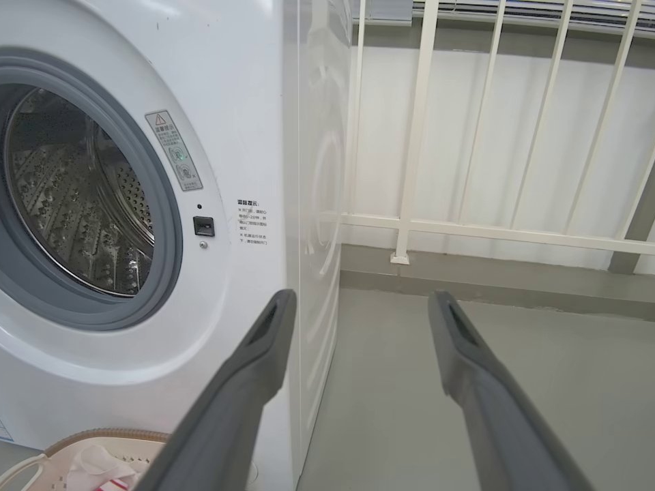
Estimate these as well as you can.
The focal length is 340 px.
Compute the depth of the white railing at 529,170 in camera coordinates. 113.8 centimetres
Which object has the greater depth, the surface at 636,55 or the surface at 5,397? the surface at 636,55
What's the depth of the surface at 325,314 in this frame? 67.2 centimetres
